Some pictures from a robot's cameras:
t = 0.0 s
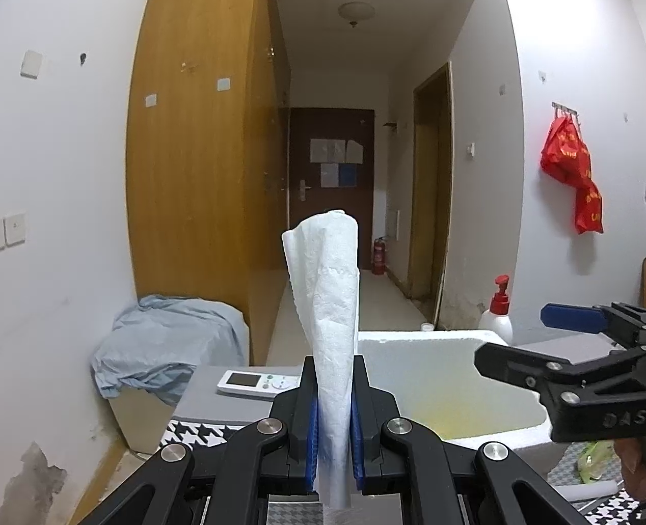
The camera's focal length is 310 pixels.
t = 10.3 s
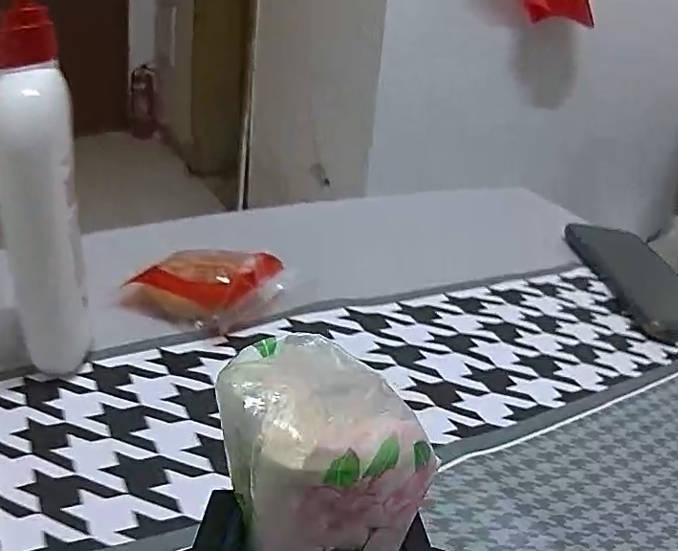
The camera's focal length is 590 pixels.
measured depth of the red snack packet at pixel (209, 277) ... 313 millimeters
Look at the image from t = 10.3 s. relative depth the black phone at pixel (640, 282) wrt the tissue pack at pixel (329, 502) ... 319 millimeters
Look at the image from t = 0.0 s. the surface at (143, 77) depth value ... 1119 millimeters
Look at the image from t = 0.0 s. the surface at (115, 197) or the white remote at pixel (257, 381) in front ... the white remote at pixel (257, 381)
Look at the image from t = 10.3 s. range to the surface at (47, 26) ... 216 millimeters
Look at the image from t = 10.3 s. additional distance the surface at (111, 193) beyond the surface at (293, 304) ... 2214 millimeters
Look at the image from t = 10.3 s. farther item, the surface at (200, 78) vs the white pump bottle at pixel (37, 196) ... the surface at (200, 78)
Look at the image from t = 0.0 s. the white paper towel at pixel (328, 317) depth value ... 107 millimeters
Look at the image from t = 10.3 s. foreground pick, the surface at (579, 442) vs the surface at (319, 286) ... the surface at (579, 442)
